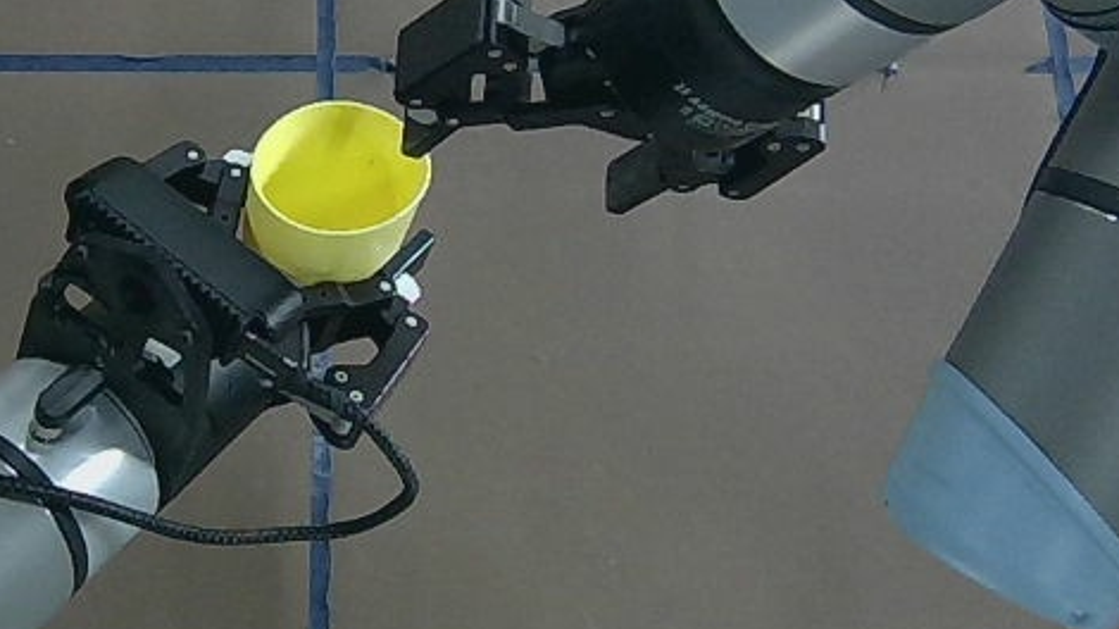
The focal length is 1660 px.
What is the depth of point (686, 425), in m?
0.828
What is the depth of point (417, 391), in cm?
83.2
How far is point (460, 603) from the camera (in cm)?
79.6
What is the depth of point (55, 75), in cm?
89.4
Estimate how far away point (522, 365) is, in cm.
83.6
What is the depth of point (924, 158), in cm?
88.3
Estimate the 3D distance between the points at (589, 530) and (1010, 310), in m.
0.376
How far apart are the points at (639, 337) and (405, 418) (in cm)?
12.6
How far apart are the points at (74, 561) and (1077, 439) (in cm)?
31.1
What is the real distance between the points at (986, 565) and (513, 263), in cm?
42.9
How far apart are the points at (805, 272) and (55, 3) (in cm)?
42.4
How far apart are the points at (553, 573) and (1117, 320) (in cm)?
39.9
